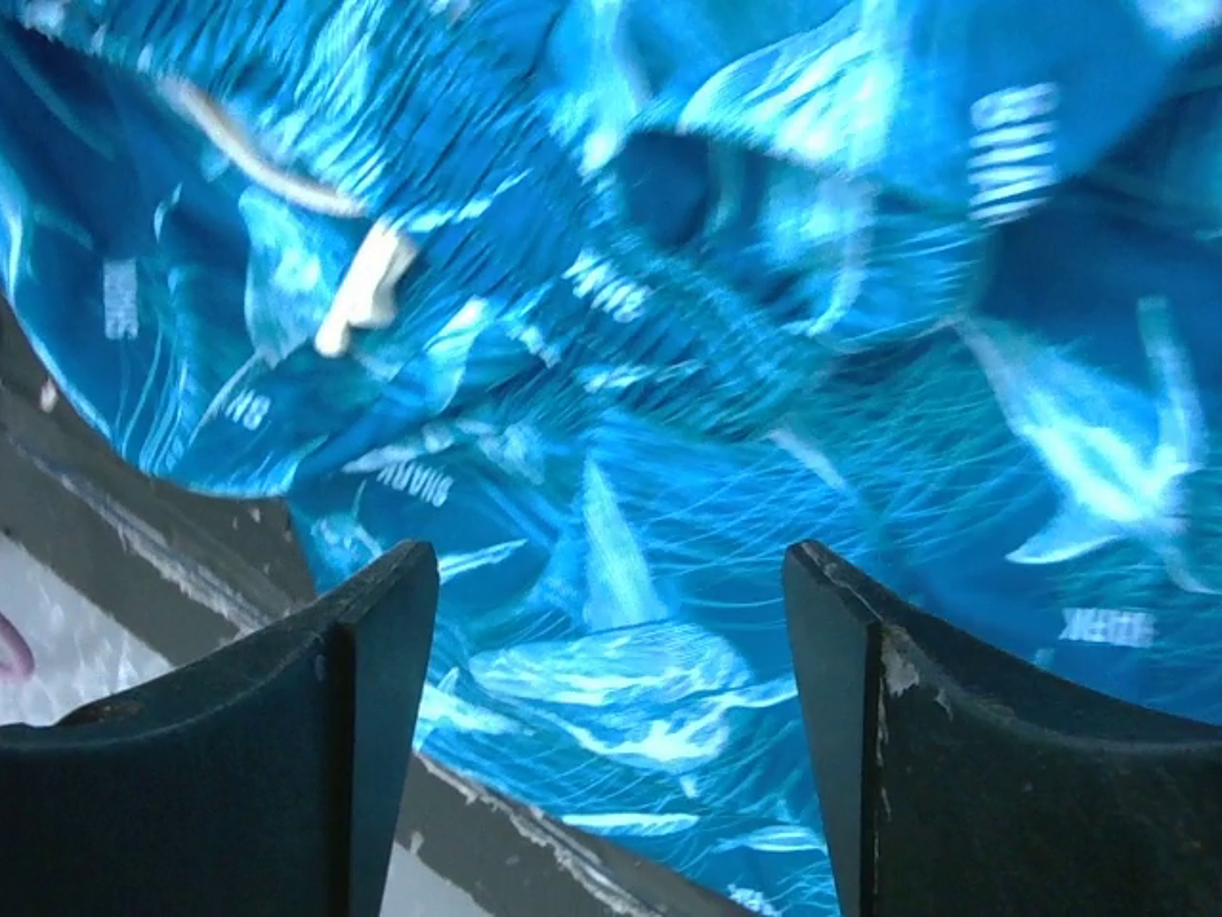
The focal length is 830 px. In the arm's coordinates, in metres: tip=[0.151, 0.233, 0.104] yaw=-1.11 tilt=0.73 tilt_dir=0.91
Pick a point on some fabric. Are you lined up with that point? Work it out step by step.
Fabric: pixel (915, 281)
Where the gripper would land if lowered straight down: (701, 479)
Error right in the picture ≈ 0.046 m
Error up in the picture ≈ 0.048 m
Picture right, in the arm's axes = (cos(yaw), sin(yaw)) = (cos(-1.11), sin(-1.11)) = (0.445, -0.896)
Picture up, in the arm's axes = (-sin(yaw), cos(yaw)) = (0.896, 0.445)
Move = error right × picture right + error up × picture up = 0.046 × (0.445, -0.896) + 0.048 × (0.896, 0.445) = (0.063, -0.020) m
Target = tip + move = (0.151, 0.233) + (0.063, -0.020) = (0.214, 0.213) m
Length of the move = √(0.063² + (-0.020)²) = 0.066 m
Lined up (within 0.02 m)? 0.066 ≥ 0.02, so no
